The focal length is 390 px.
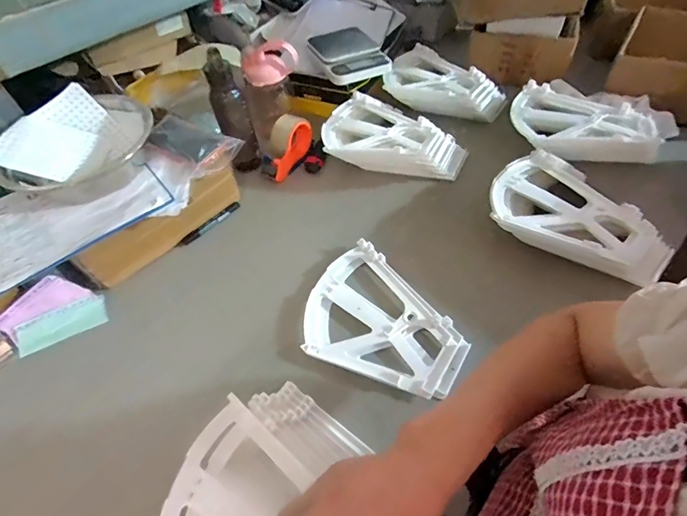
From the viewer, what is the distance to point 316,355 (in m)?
0.59

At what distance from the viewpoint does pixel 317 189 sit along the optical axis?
2.825 feet

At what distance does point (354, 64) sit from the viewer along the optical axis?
892 millimetres

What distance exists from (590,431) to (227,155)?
26.27 inches

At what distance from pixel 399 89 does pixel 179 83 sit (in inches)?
20.17

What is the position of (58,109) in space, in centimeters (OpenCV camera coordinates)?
(-51.5, -26.8, 71.1)

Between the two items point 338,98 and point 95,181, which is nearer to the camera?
point 95,181

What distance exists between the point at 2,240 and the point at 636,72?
1.28 metres

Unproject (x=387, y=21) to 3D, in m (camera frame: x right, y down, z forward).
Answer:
(0.119, -0.637, 1.061)

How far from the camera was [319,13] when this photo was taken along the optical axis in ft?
3.61

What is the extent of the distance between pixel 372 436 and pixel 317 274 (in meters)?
0.28

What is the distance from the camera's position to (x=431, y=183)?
800 millimetres

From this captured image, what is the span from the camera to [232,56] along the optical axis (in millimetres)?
989

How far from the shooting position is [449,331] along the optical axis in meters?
0.60

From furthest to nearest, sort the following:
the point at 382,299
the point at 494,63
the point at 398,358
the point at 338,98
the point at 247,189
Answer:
the point at 494,63 → the point at 338,98 → the point at 247,189 → the point at 382,299 → the point at 398,358

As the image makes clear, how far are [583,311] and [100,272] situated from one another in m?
0.71

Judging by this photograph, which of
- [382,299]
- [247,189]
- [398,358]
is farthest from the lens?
[247,189]

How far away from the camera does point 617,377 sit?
363 mm

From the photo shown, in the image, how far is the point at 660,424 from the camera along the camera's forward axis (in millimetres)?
219

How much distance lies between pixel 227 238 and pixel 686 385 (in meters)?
0.74

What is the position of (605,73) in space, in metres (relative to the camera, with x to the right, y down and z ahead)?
(0.677, -0.477, 1.019)

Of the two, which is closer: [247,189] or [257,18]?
[247,189]

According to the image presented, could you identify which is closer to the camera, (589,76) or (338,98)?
(338,98)
